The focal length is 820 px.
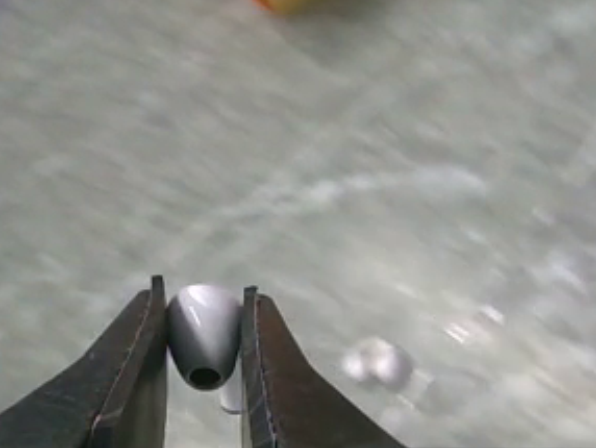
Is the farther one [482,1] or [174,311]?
[482,1]

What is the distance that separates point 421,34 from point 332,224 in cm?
12.9

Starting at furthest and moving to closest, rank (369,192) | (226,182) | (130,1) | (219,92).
(130,1)
(219,92)
(226,182)
(369,192)

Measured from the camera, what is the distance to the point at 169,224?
0.515 meters

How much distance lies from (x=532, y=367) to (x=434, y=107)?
0.159m

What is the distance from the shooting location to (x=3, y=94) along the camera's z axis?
0.644m

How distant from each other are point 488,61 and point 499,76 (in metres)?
0.012

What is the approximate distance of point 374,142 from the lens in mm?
478

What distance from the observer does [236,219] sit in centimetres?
49.6

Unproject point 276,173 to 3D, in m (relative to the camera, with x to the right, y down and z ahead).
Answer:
(-0.014, -0.030, 0.498)

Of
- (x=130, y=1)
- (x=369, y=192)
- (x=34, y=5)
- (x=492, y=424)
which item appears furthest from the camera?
(x=34, y=5)

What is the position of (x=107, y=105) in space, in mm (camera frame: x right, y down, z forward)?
(-139, -86, 587)

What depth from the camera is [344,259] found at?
0.454m

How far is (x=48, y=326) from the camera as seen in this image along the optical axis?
0.522 m

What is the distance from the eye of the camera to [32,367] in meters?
0.513

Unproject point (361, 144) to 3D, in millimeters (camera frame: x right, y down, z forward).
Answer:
(36, -46, 481)

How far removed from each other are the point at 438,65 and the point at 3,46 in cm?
38.5

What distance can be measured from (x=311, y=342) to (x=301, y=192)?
93mm

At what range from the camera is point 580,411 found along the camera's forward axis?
37.4 centimetres

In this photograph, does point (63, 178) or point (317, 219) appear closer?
point (317, 219)

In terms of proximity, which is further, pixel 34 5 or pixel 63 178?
pixel 34 5

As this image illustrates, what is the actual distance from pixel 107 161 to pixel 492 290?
0.283 m

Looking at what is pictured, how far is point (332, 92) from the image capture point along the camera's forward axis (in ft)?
1.658
